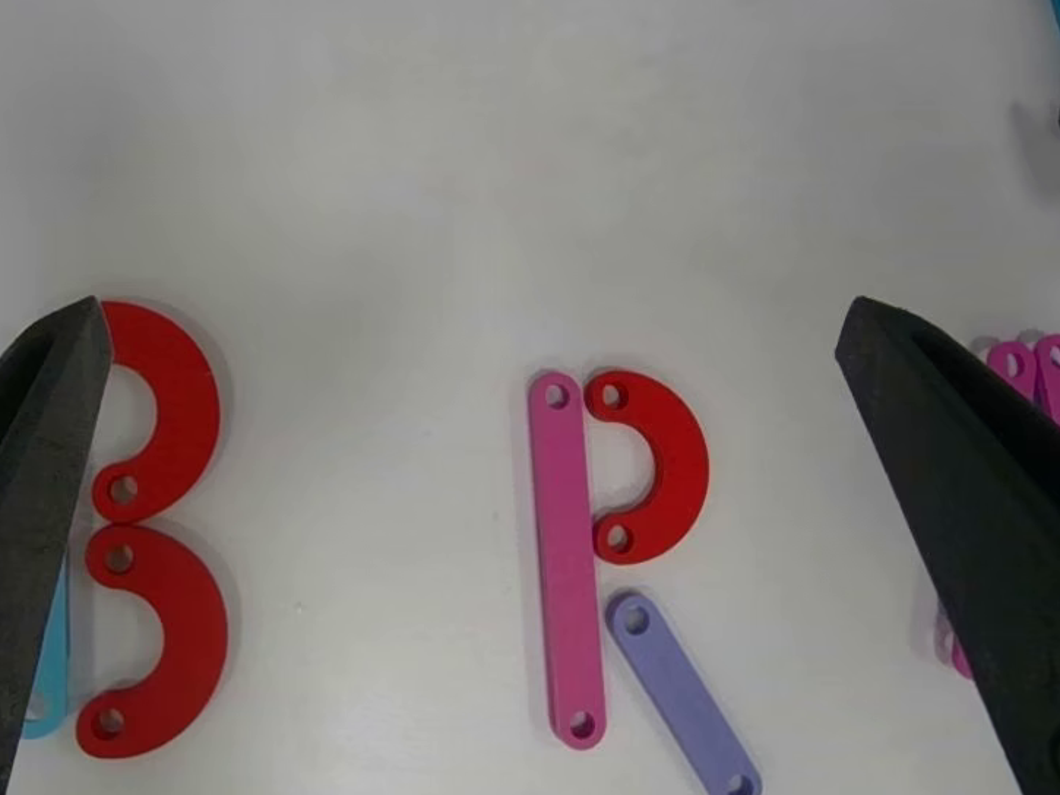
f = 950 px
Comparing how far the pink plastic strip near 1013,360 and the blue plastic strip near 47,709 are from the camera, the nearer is the blue plastic strip.
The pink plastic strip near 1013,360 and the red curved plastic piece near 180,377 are 0.32 meters apart.
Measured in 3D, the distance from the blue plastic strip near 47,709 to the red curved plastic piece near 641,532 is 0.21 meters.
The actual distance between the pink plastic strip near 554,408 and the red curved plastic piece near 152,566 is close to 0.15 meters.
